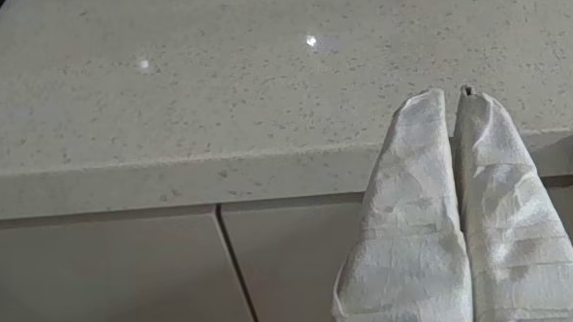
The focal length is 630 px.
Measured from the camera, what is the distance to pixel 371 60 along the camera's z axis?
0.37 metres

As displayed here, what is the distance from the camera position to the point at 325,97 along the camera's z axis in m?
0.36

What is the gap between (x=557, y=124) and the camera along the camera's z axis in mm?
314

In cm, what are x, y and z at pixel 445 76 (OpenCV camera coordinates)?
(9.3, -4.9, 35.4)

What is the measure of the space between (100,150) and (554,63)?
0.26 m

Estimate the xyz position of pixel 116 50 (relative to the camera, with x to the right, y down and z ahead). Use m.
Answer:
(-0.107, -0.072, 0.426)

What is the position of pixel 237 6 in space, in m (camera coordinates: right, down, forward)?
(-0.032, -0.107, 0.440)

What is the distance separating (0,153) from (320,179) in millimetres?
180

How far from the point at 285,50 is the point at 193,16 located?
8.1 centimetres

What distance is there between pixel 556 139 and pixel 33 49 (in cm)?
33.7

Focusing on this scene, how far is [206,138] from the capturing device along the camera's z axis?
1.152 ft

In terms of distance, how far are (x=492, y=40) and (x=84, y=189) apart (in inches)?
9.70

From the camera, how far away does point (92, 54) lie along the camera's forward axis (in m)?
0.43

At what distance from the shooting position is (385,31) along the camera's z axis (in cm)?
39.2

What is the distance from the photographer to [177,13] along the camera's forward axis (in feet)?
1.46

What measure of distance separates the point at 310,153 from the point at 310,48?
9.8cm

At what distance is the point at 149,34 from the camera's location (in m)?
0.43

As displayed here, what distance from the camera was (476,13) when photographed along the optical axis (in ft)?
1.28
